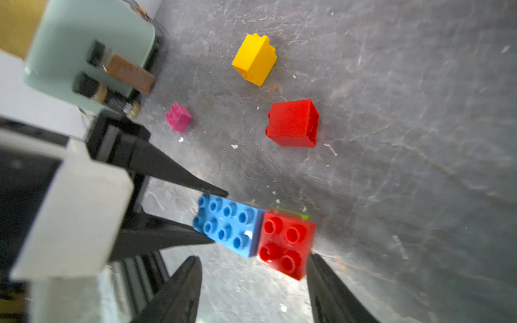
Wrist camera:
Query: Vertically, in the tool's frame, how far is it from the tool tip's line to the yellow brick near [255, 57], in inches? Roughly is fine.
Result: up by 4 in
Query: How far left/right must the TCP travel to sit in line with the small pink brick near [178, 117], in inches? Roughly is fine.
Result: left by 5 in
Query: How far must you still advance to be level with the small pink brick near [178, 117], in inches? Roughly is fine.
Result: 9 in
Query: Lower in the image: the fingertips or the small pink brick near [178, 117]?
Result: the fingertips
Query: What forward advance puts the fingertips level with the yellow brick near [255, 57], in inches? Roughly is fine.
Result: 7 in
